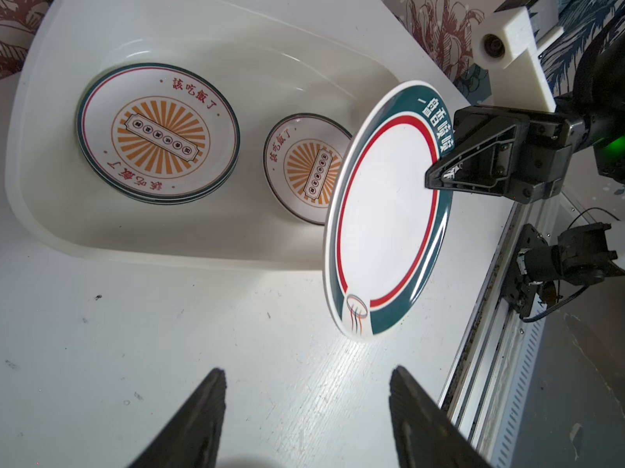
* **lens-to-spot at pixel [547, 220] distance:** 25.3 inches
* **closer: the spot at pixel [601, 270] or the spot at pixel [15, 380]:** The spot at pixel [15, 380]
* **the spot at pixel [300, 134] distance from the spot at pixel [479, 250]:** 16.3 inches
